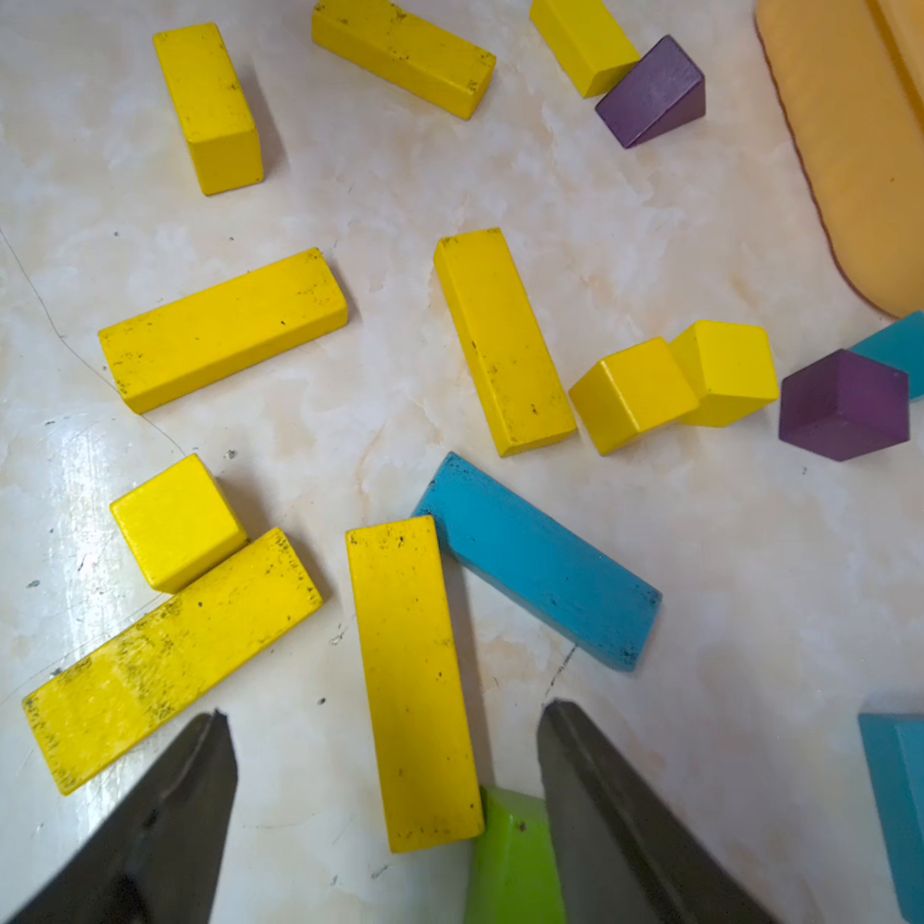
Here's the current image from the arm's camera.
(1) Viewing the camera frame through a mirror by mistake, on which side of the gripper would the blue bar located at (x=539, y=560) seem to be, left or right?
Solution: Left.
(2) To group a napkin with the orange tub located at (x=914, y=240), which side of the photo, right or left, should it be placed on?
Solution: Right.
